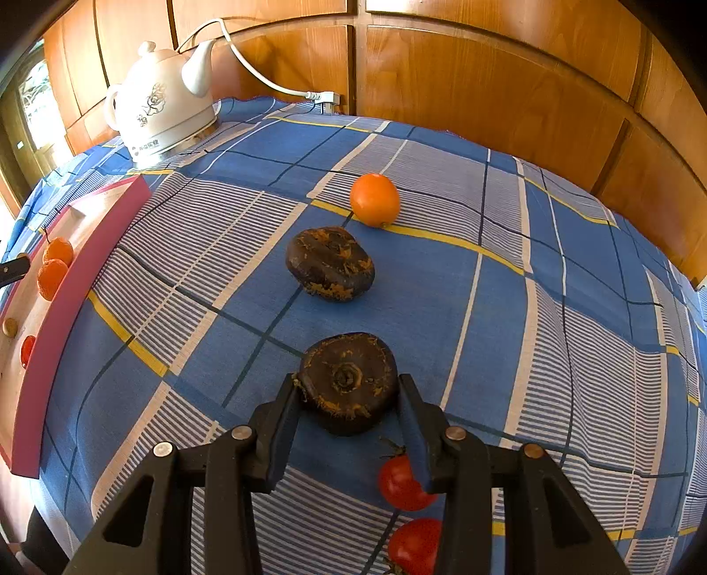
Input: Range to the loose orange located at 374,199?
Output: 16.4 centimeters
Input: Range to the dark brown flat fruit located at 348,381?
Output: 10.5 centimeters
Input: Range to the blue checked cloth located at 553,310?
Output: 14.5 centimeters
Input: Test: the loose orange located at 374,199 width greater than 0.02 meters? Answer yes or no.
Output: yes
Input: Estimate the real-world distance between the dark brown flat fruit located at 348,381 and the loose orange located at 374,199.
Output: 11.6 centimeters
